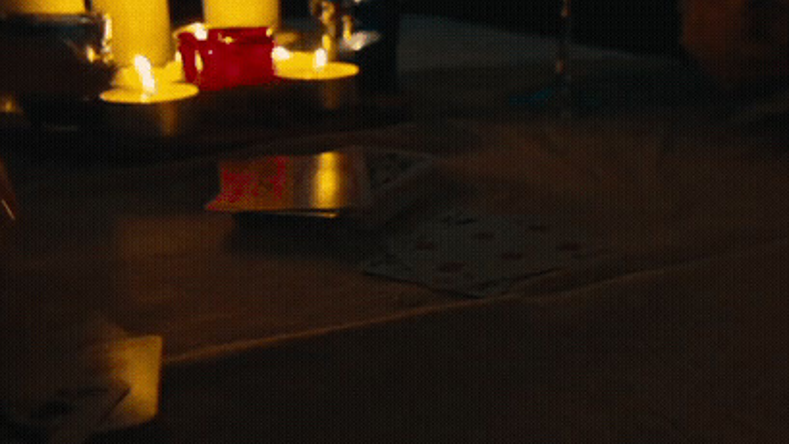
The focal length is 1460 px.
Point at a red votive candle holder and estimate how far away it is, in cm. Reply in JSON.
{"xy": [226, 56], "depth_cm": 89.0}
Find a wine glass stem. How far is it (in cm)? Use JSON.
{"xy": [566, 37], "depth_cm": 88.9}
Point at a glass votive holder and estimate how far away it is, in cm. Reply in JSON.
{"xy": [363, 35], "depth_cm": 93.5}
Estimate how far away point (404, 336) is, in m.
0.59
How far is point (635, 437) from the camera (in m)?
0.53
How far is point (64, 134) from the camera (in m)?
0.83
